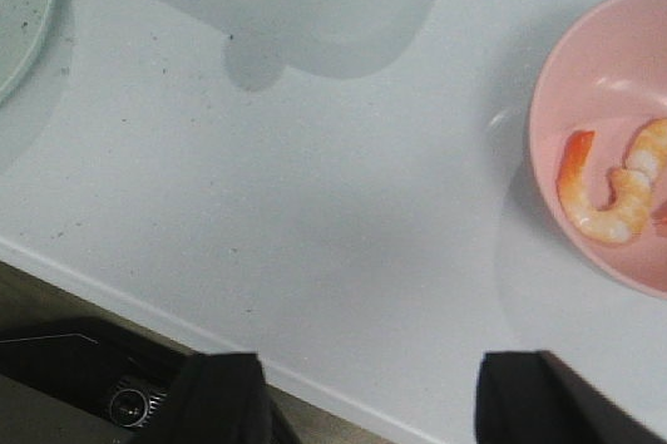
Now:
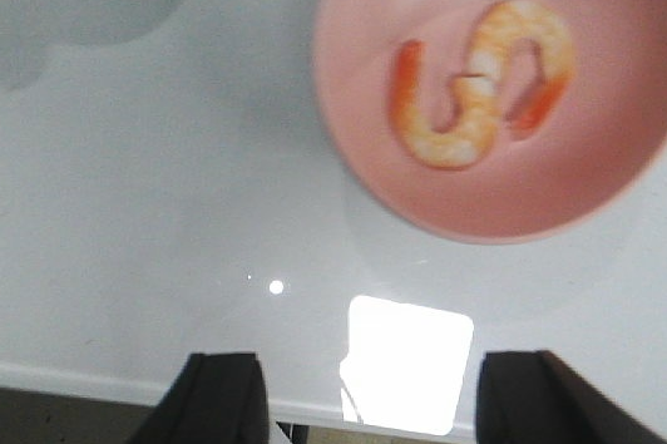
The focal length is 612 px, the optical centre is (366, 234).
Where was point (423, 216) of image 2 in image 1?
[590, 261]
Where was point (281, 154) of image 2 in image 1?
[444, 199]
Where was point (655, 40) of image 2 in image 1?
out of view
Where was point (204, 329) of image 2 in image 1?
[340, 333]
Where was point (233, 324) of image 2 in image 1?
[367, 335]
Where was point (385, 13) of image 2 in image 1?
[572, 101]
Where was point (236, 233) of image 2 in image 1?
[390, 256]
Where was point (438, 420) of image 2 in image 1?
out of view
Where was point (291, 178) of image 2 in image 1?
[448, 221]
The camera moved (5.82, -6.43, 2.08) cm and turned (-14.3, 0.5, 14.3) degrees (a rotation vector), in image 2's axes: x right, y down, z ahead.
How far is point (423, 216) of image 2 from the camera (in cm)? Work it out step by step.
Same point in image 1: (590, 261)
Lens distortion: small
Without the rotation = (590, 261) rotated by (14.3, -0.5, -14.3) degrees = (571, 50)
Shift in y = 50 - 216 = -166 px
Pixels from centre = 50 - 234 = -184 px
Depth = (focal length * move down - pixels from centre * move ahead) / shift = (612 * (-6.43) - (-184) * 2.08) / (-166) = (-3935.16 - (-382.72)) / (-166) = -3552.44 / (-166) = 21.4 cm
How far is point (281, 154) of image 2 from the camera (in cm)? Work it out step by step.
Same point in image 1: (444, 199)
Lens distortion: small
Without the rotation = (444, 199) rotated by (14.3, -0.5, -14.3) degrees = (411, 23)
Shift in y = 23 - 154 = -131 px
Pixels from centre = 23 - 234 = -211 px
Depth = (focal length * move down - pixels from centre * move ahead) / shift = (612 * (-6.43) - (-211) * 2.08) / (-131) = (-3935.16 - (-438.88)) / (-131) = -3496.28 / (-131) = 26.7 cm
